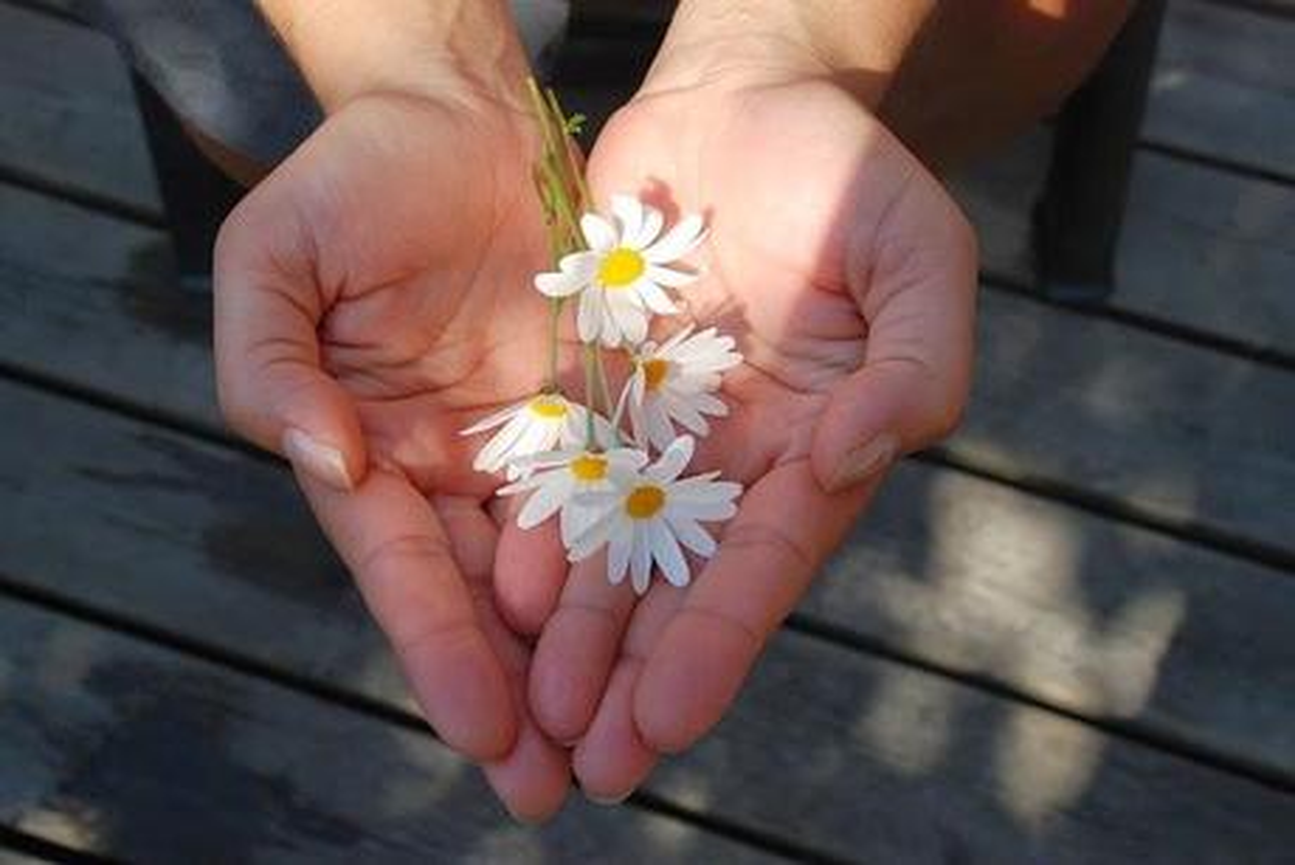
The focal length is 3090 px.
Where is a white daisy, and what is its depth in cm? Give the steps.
Position in the image: (623, 271)
Opposite edges: (578, 331), (693, 215)
Size in pixels = sqrt((693 - 578)**2 + (331 - 215)**2) = 163 px
Actual size ~ 3.7 cm
Depth = focal length * actual size / size in pixels = 3090 * 3.7 / 163 = 70.1 cm
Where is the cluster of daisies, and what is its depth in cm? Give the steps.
Position in the image: (651, 407)
Opposite edges: (550, 97), (640, 593)
Size in pixels = sqrt((640 - 550)**2 + (593 - 97)**2) = 504 px
Actual size ~ 11.3 cm
Depth = focal length * actual size / size in pixels = 3090 * 11.3 / 504 = 69.3 cm
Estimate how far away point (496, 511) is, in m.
0.692
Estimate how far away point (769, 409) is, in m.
0.697
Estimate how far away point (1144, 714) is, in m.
0.864
